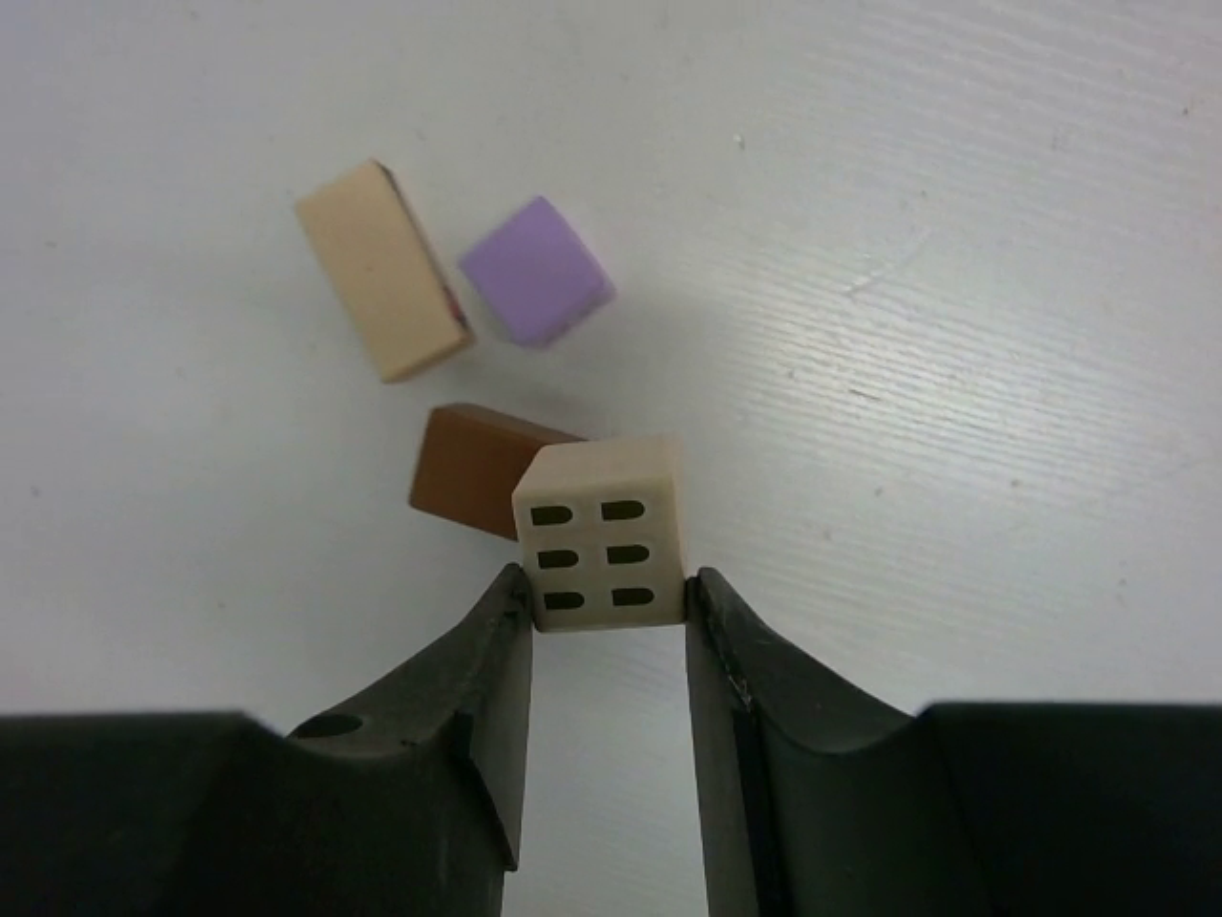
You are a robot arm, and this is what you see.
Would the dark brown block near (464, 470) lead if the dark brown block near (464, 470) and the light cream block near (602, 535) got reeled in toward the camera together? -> no
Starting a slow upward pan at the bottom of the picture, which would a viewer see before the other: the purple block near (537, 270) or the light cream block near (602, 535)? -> the light cream block
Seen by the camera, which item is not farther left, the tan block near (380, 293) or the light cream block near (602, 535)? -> the light cream block
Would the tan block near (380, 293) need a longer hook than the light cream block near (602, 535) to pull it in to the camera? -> yes
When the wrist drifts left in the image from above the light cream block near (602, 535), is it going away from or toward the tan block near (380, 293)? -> toward
